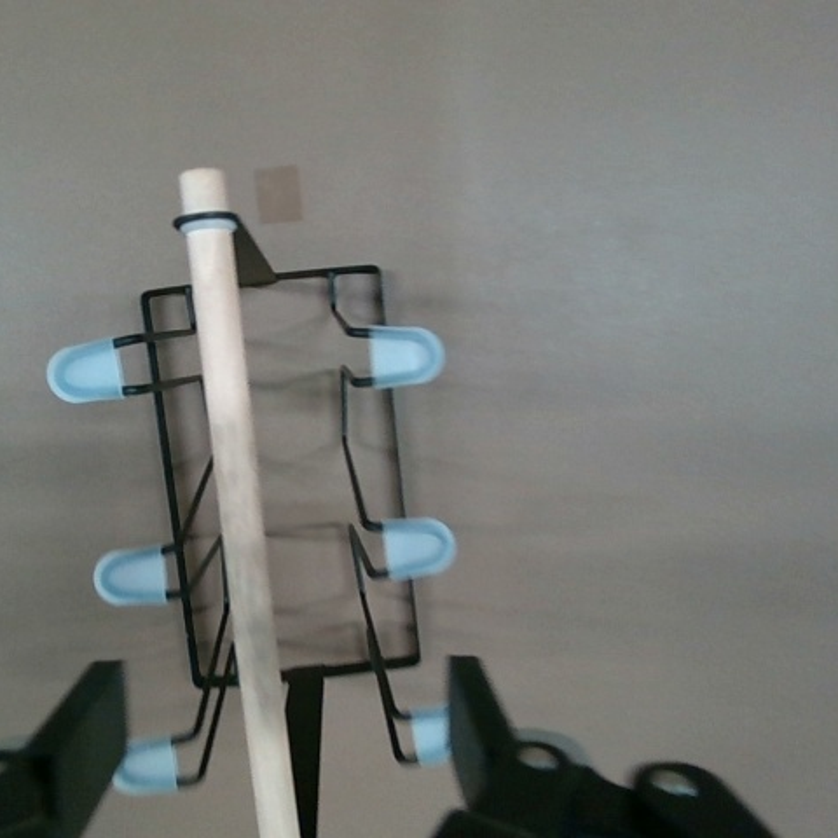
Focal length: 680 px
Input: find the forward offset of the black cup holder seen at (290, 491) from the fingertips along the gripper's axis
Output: 222 millimetres
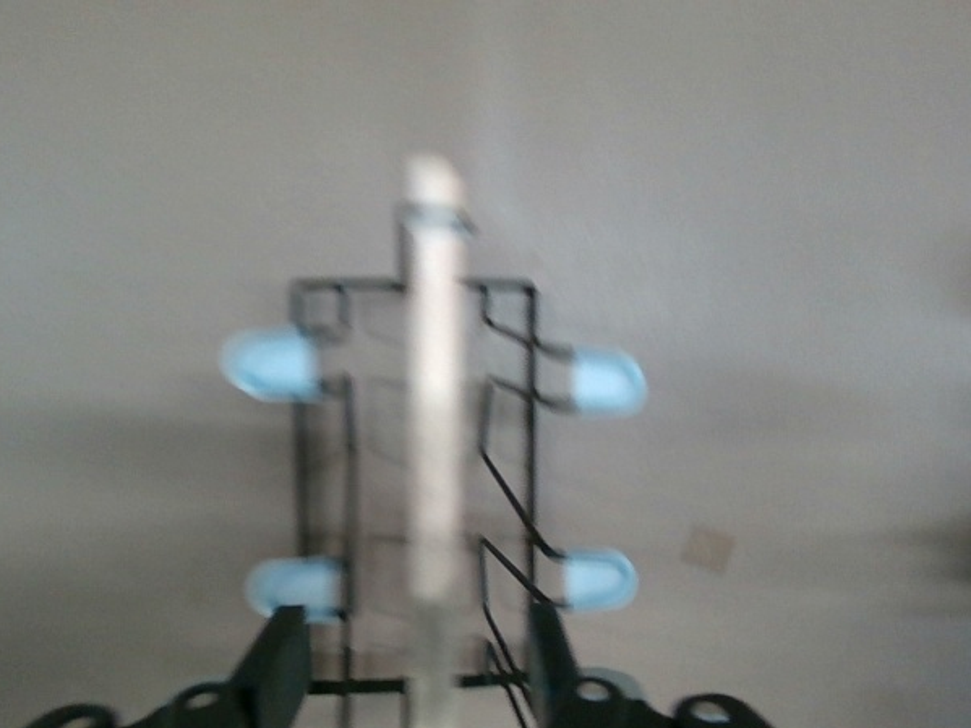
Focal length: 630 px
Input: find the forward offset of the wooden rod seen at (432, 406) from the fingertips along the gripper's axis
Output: 116 millimetres
